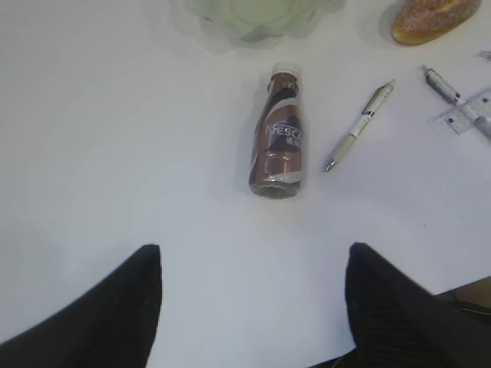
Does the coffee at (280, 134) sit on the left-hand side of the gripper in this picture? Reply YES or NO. NO.
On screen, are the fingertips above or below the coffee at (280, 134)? The fingertips appear below the coffee at (280, 134) in the shot.
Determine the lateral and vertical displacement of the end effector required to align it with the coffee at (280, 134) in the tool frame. Shift 33 mm to the right and 38 mm down.
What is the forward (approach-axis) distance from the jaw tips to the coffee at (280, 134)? The coffee at (280, 134) is 298 mm ahead.
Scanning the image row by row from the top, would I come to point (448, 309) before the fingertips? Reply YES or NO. NO.
